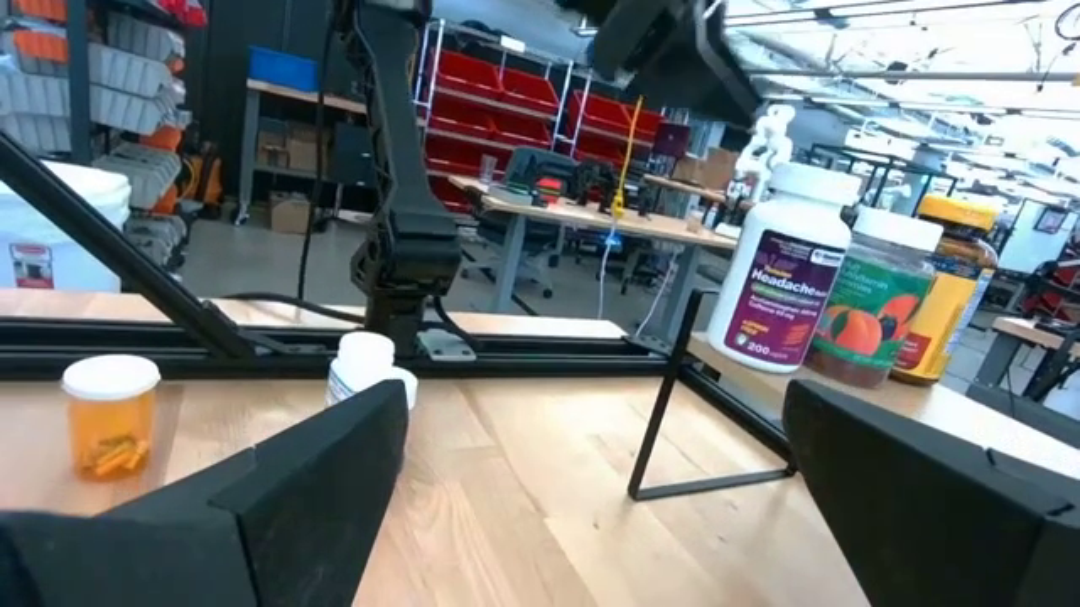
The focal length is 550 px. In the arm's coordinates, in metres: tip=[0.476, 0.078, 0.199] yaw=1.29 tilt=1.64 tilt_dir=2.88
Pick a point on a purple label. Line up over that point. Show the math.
Purple label: at (797, 263)
Spot straight below the gripper: below the picture
Offset right in the picture: about 0.147 m
Offset up in the picture: about 0.231 m
Picture right, in the arm's axes = (cos(yaw), sin(yaw)) = (cos(1.29), sin(1.29)) = (0.277, 0.961)
Picture up, in the arm's axes = (-sin(yaw), cos(yaw)) = (-0.961, 0.277)
Move = offset right * picture right + offset up * picture up = 0.147 * (0.277, 0.961) + 0.231 * (-0.961, 0.277) = (-0.181, 0.205) m
Goal = tip + move = (0.476, 0.078) + (-0.181, 0.205) = (0.295, 0.283) m
Distance to move = sqrt((-0.181)^2 + 0.205^2) = 0.273 m
Lined up before the move (within 0.02 m)? 0.273 >= 0.02, so no
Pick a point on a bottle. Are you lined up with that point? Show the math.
Bottle: at (966, 258)
Spot straight below the gripper: below the picture
Offset right in the picture: about 0.289 m
Offset up in the picture: about 0.280 m
Picture right, in the arm's axes = (cos(yaw), sin(yaw)) = (cos(1.29), sin(1.29)) = (0.277, 0.961)
Picture up, in the arm's axes = (-sin(yaw), cos(yaw)) = (-0.961, 0.277)
Move = offset right * picture right + offset up * picture up = 0.289 * (0.277, 0.961) + 0.280 * (-0.961, 0.277) = (-0.189, 0.355) m
Goal = tip + move = (0.476, 0.078) + (-0.189, 0.355) = (0.287, 0.433) m
Distance to move = sqrt((-0.189)^2 + 0.355^2) = 0.402 m
Lined up (within 0.02 m)? 0.402 >= 0.02, so no
